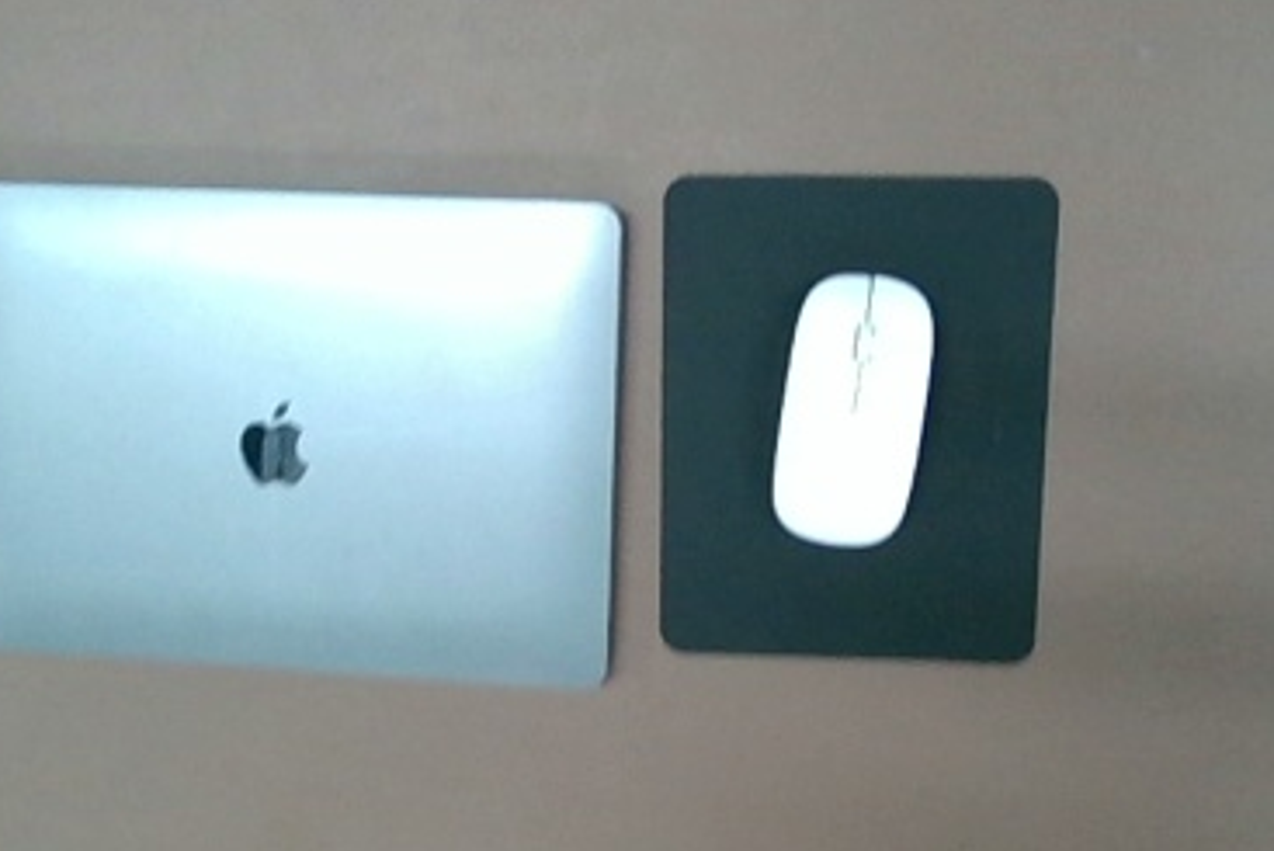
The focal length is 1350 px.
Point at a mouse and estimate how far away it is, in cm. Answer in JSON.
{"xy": [855, 411], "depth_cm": 55.8}
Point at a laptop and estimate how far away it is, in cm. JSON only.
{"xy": [279, 432], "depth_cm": 59.2}
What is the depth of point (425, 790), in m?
0.620
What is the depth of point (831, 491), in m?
0.569
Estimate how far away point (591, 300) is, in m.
0.568
